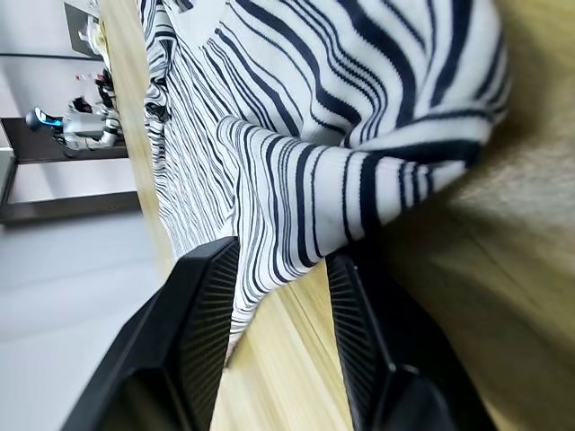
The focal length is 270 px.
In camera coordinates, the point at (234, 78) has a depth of 5.0 inches.
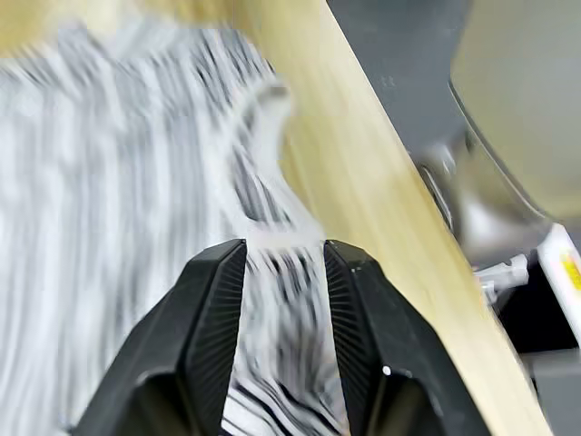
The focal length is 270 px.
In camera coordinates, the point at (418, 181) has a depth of 9.4 inches.
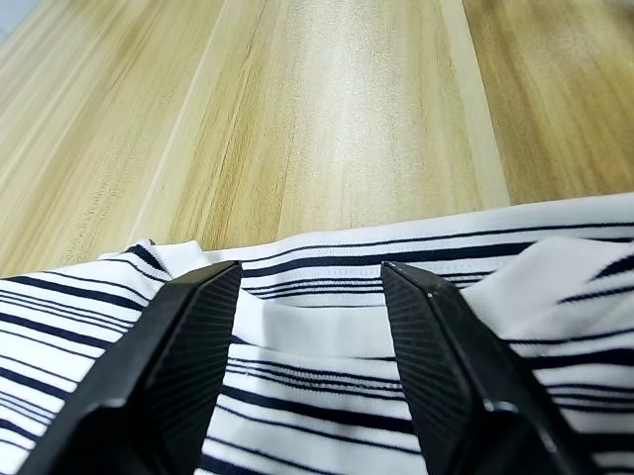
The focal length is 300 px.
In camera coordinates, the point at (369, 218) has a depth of 4.8 inches.
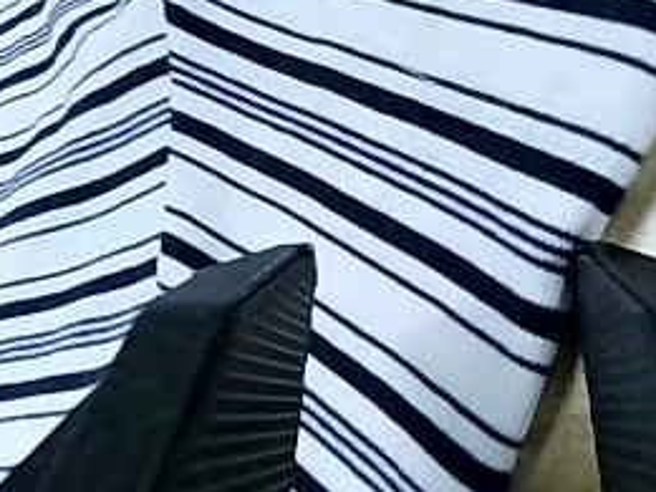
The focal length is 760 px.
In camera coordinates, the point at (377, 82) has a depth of 5.2 inches.
